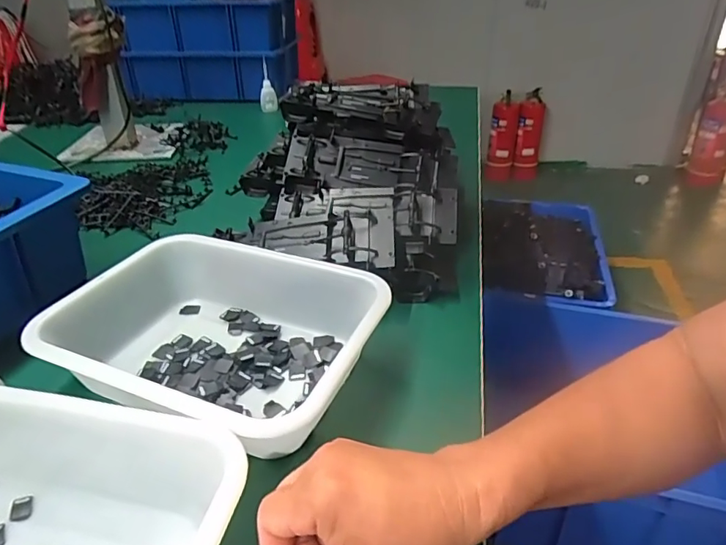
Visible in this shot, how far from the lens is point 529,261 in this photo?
4.500 feet

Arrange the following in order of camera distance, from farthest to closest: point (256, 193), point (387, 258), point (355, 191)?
1. point (256, 193)
2. point (355, 191)
3. point (387, 258)

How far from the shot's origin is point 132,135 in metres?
0.911

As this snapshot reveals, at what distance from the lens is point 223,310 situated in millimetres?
498

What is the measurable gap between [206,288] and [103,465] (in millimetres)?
193

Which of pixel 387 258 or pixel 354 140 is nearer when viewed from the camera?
pixel 387 258

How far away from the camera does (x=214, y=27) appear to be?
1114mm

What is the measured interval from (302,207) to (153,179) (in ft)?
1.093

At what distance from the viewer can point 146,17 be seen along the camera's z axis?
1.135 m

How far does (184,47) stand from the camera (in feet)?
3.760

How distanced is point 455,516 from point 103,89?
2.776 ft

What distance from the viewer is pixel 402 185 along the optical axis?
0.562m

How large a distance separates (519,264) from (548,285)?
94 mm

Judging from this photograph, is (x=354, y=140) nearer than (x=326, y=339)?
No

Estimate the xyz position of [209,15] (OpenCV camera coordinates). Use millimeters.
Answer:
(-336, -563, 1102)

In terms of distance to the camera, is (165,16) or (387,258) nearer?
(387,258)

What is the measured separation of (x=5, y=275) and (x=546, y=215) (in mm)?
1517

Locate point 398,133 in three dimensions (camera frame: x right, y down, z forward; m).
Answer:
(0.043, -0.165, 0.600)

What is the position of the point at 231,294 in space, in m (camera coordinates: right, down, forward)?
(-0.128, 0.022, 0.491)

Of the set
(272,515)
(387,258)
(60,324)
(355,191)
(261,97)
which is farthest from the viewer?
(261,97)

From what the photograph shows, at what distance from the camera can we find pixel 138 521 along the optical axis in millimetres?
313

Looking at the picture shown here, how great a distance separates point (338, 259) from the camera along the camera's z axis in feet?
1.616

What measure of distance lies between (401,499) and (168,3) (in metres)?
1.206
